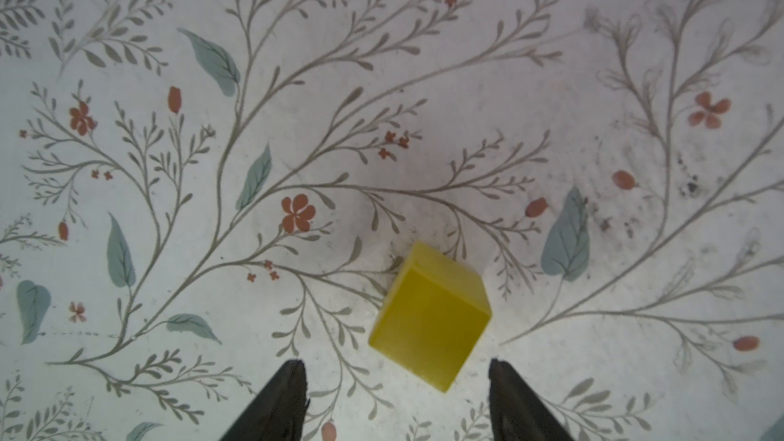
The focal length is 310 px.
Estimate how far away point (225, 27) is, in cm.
12.5
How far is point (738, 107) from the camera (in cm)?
10.4
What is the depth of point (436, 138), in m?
0.119
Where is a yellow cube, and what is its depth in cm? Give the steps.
Location: (430, 316)
Edges: (389, 291), (476, 343)
Span in the image = √((476 − 389)² + (343 − 291)²) = 101 px
Physical span ≈ 3.1 cm
Distance = focal length × physical span / span in the image = 310 × 3.1 / 101 = 9.5 cm
